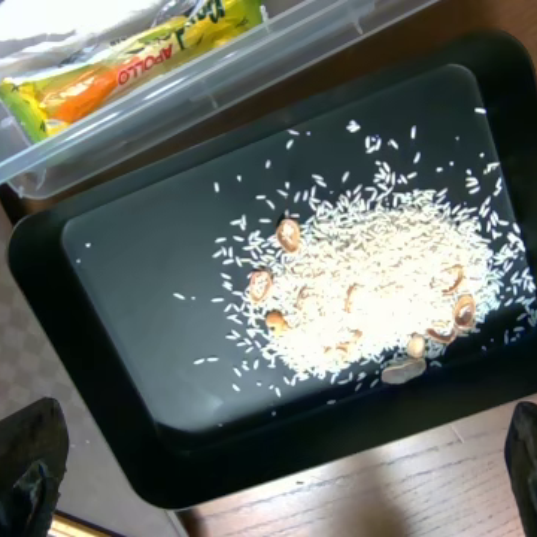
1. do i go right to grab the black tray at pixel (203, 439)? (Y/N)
N
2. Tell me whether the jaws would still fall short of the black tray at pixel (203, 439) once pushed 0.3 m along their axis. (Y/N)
N
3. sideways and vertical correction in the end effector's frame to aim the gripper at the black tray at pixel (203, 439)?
left: 0.051 m; down: 0.162 m
